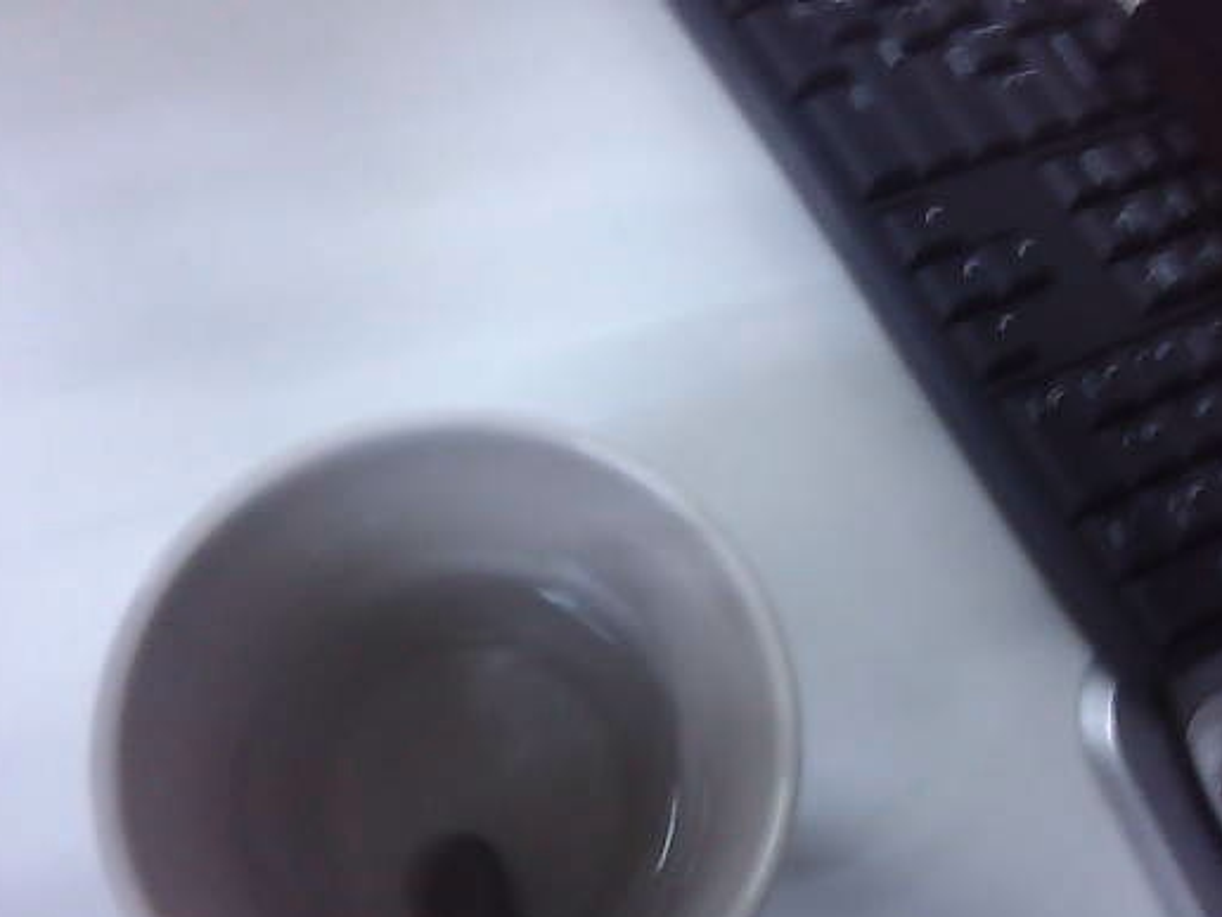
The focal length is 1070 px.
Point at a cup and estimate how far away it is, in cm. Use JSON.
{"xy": [183, 591], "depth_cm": 13.9}
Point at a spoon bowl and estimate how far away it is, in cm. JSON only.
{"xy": [455, 887], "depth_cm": 20.3}
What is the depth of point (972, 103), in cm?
32.0
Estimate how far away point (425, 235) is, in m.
0.301
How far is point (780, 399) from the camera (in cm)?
30.3
